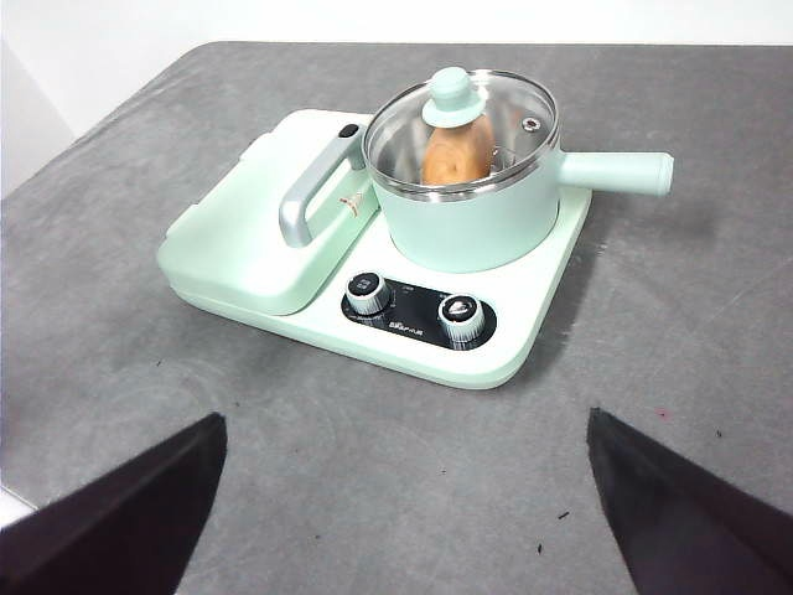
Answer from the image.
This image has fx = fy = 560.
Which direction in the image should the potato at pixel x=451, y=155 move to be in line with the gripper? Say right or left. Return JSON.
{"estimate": "left"}
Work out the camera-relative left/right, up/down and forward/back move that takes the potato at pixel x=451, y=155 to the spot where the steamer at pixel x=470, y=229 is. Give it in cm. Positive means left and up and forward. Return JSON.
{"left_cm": -1.3, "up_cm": -6.0, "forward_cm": -1.4}
